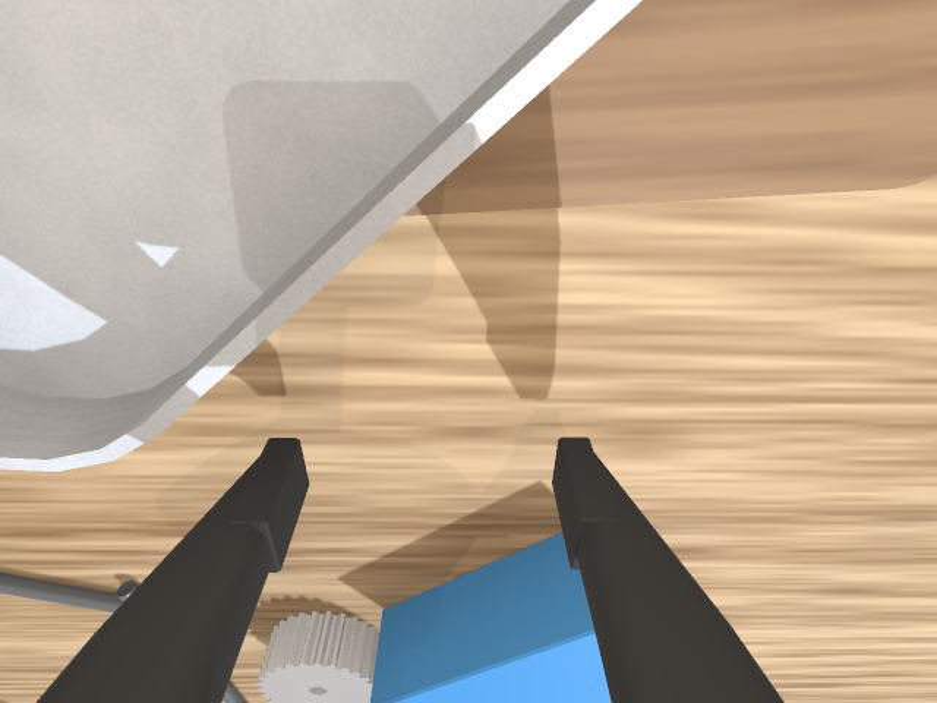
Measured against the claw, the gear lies left.
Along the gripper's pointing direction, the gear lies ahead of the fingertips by 0.2 inches.
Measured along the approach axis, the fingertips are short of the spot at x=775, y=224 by 0.6 inches.
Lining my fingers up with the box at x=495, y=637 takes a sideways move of 0.7 inches to the right.
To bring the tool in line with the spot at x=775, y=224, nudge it right.
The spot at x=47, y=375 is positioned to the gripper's left.
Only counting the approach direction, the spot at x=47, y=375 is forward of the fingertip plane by 0.5 inches.
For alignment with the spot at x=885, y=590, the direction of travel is right.
